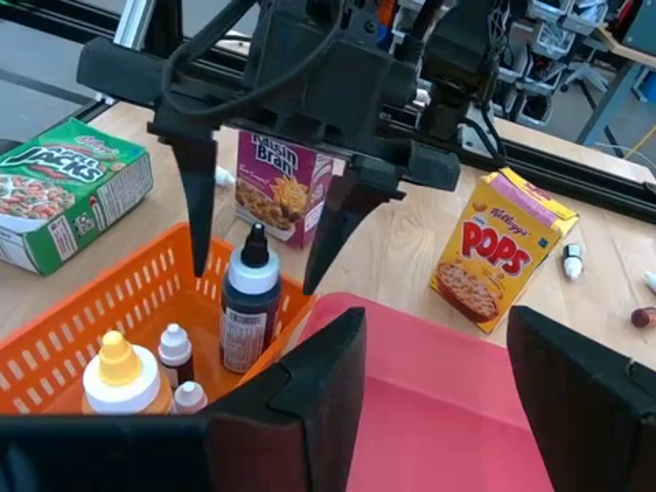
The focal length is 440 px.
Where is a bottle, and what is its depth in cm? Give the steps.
Pixel: (249, 295)
Opposite edges: (222, 296), (279, 299)
Size in the image = sqrt((279 - 222)^2 + (299 - 296)^2) = 57 px
True size: about 3.2 cm
Distance from the camera = focal length * true size / size in the image = 440 * 3.2 / 57 = 24.7 cm
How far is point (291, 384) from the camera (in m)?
0.066
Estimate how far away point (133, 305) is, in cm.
29.0
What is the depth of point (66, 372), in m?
0.257
